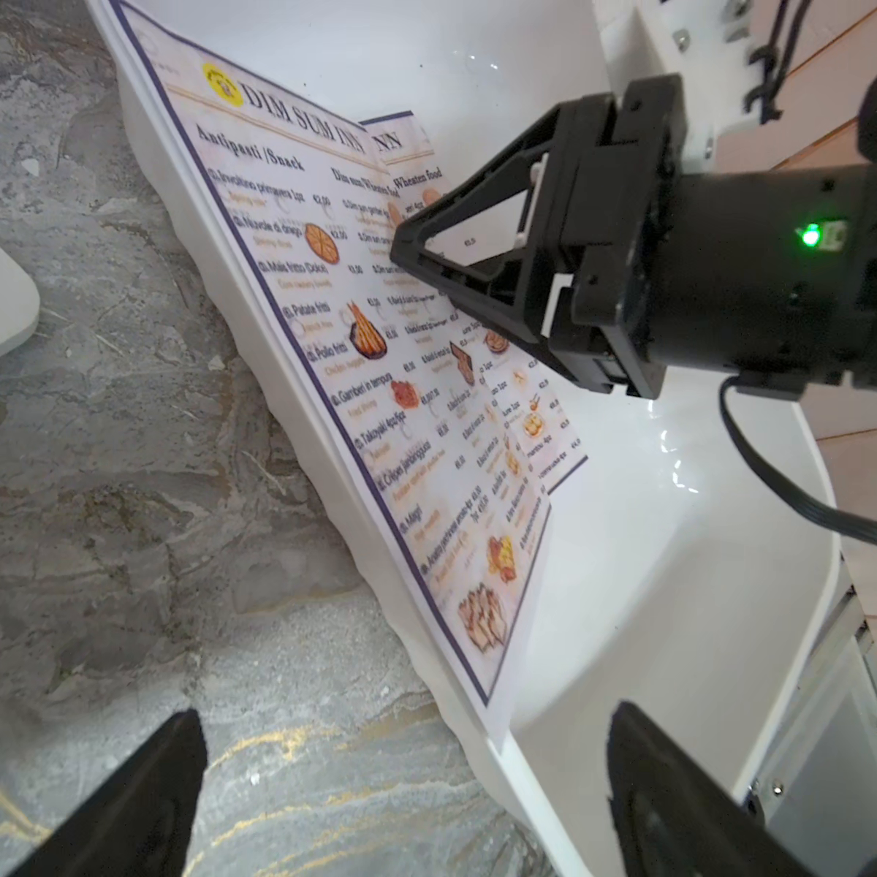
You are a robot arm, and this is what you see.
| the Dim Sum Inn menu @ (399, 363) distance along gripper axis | 11.0 centimeters |
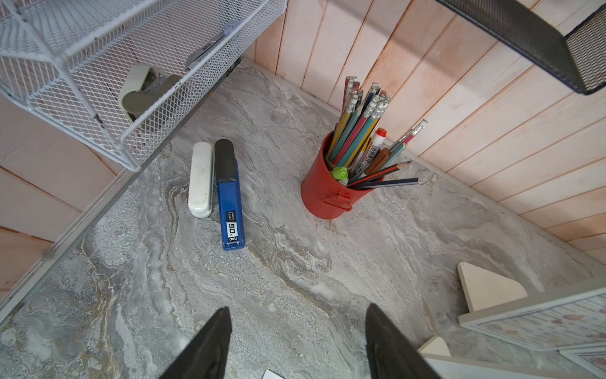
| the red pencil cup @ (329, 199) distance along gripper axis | 20.1 centimeters |
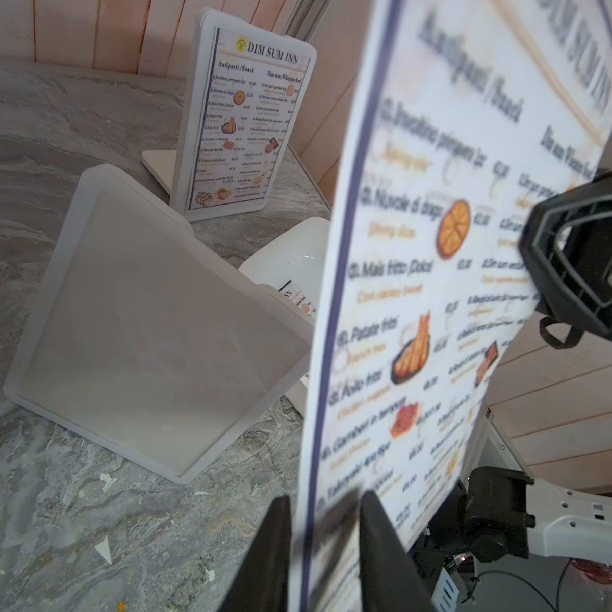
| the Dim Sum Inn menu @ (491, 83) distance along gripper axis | 2.3 centimeters |
